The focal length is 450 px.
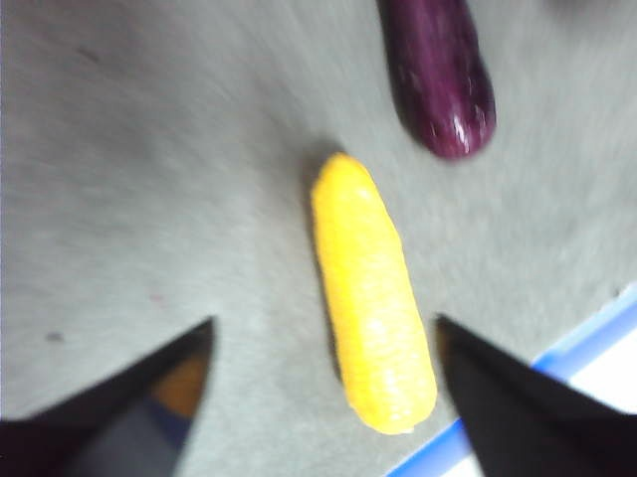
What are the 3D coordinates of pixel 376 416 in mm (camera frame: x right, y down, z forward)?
(23, 82, 209)

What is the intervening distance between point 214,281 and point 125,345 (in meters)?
0.047

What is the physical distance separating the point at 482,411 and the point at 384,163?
0.538 feet

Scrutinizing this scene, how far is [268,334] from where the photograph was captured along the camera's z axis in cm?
22.4

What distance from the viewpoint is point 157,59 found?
0.677ft

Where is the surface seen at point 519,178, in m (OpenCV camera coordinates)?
(0.116, -0.037, 0.272)

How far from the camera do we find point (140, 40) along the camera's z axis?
20.4 cm

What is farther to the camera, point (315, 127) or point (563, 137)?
point (563, 137)

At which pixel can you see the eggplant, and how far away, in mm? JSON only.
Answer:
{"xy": [437, 76], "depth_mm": 221}

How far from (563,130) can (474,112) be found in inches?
3.85

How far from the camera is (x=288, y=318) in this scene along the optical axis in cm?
22.7

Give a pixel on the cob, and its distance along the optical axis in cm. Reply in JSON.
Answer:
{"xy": [370, 288], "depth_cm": 20.5}

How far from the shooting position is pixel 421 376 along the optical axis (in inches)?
8.37

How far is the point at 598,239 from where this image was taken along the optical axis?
29.2cm

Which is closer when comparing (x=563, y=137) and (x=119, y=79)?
(x=119, y=79)

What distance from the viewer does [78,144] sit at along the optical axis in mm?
196

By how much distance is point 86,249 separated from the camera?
197mm

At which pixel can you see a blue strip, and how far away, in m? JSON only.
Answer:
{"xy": [598, 338], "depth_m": 0.294}

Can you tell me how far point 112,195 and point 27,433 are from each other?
0.522 ft

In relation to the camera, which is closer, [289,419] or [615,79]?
[289,419]
